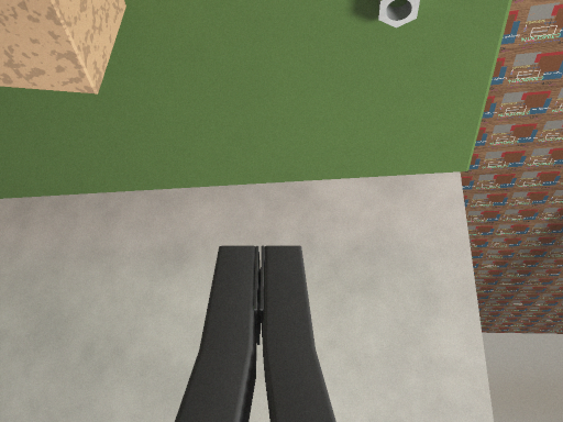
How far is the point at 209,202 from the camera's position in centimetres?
45.4

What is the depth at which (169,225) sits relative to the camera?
452 mm

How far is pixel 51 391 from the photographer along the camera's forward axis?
1.308 ft

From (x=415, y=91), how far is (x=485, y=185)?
177.8 centimetres

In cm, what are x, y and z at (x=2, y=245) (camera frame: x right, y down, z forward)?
(-30.0, 3.7, 48.8)

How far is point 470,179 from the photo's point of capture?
182.4cm

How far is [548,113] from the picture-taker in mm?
1450

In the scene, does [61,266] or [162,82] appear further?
[61,266]

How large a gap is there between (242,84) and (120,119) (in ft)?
0.29

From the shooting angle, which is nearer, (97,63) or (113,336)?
(97,63)

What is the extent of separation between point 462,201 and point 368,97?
0.619 ft

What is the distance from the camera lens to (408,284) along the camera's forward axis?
374mm

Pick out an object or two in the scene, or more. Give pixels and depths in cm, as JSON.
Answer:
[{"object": "nut", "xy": [397, 12], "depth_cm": 19.9}]

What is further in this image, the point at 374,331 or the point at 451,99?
the point at 374,331

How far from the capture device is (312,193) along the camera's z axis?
43.3 centimetres

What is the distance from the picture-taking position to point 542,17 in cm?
113.6

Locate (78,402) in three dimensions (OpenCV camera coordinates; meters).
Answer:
(-0.174, 0.164, 0.389)

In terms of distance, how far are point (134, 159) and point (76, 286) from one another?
0.612ft
